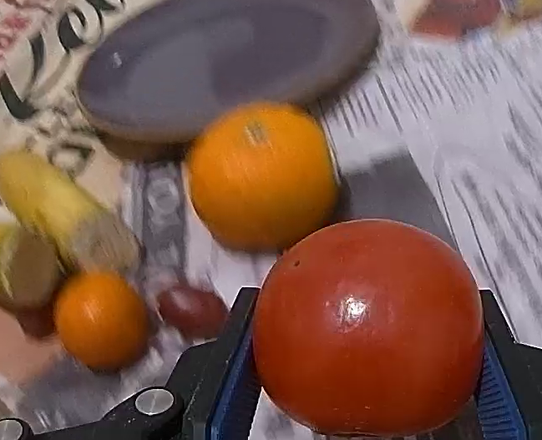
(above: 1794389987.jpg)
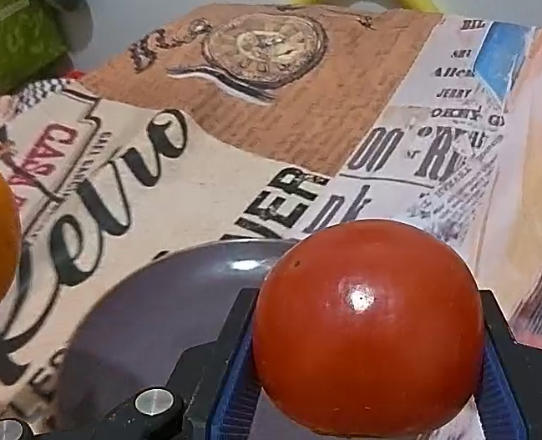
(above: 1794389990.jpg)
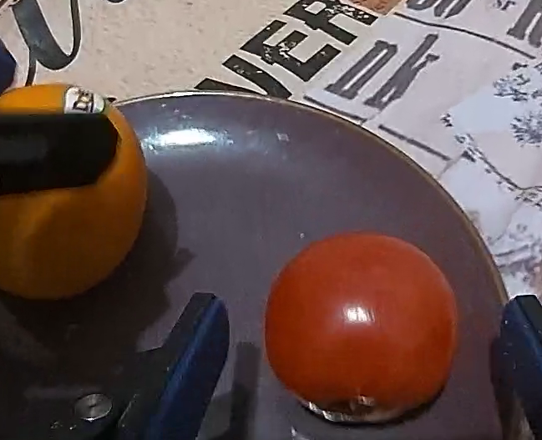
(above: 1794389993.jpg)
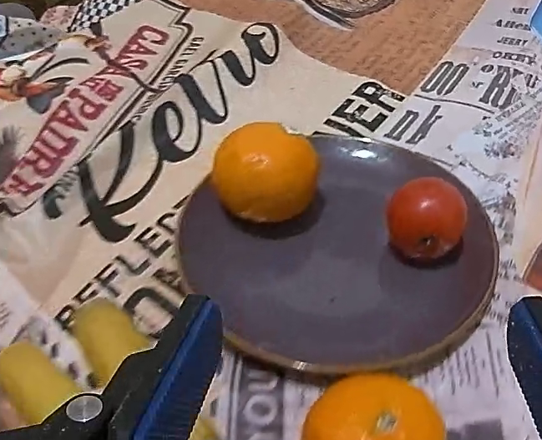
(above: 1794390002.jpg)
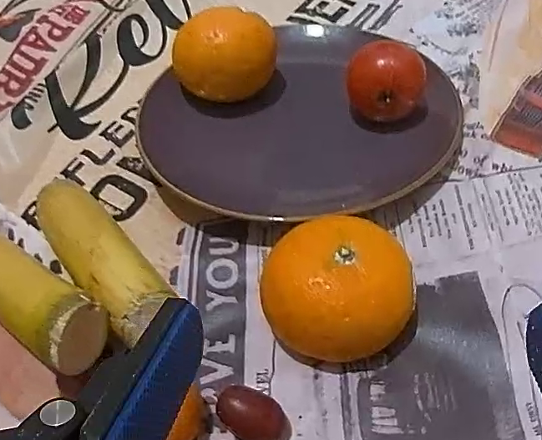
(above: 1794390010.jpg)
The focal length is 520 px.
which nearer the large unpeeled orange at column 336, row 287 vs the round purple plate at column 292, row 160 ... the large unpeeled orange
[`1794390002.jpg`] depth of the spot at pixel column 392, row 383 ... 216 mm
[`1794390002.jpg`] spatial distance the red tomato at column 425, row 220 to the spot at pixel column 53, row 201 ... 259 mm
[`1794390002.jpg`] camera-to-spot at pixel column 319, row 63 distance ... 474 mm
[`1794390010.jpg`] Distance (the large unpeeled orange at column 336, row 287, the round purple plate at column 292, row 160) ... 114 mm
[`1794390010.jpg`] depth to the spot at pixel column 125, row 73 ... 374 mm
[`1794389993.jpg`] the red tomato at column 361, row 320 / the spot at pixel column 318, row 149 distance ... 85 mm
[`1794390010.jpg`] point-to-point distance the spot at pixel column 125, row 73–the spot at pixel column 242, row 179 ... 161 mm
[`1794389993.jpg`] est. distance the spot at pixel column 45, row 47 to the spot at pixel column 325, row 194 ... 174 mm
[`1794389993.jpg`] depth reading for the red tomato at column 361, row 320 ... 109 mm
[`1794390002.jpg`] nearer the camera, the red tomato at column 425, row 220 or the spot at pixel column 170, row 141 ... the red tomato at column 425, row 220
